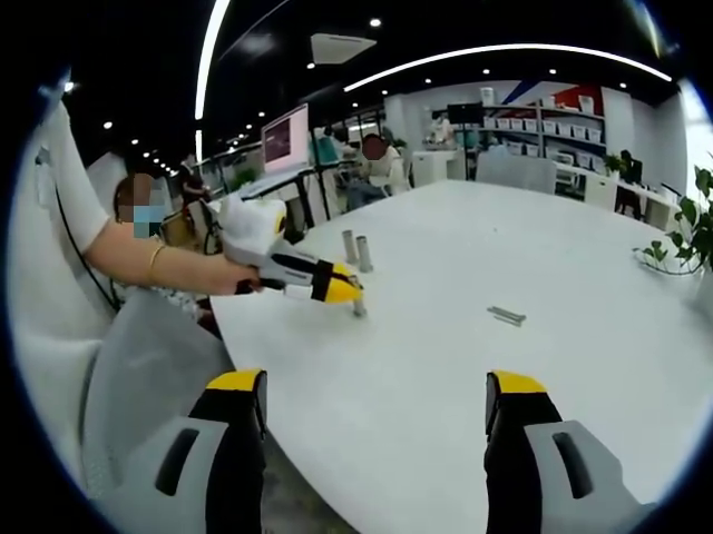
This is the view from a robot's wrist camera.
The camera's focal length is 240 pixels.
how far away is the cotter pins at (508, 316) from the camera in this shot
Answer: ~27.4 centimeters
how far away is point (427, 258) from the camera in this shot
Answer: ~44.3 centimeters
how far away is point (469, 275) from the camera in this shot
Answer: ~37.3 centimeters
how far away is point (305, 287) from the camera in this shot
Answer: ~27.0 centimeters
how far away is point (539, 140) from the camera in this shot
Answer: ~323.0 centimeters
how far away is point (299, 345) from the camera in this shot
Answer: ~29.5 centimeters
